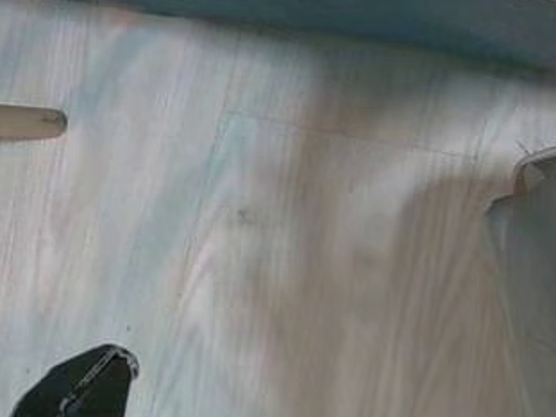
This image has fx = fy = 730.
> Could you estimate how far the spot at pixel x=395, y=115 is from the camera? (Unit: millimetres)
Looks like 573 mm.
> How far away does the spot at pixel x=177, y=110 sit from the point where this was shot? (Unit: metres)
0.62 m from the camera.
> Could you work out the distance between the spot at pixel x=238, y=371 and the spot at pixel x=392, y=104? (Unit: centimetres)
Around 24 cm.
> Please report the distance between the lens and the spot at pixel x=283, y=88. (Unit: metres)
It's about 0.60 m away.
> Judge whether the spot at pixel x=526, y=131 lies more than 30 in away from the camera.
nope
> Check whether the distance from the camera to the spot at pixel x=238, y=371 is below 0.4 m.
nope
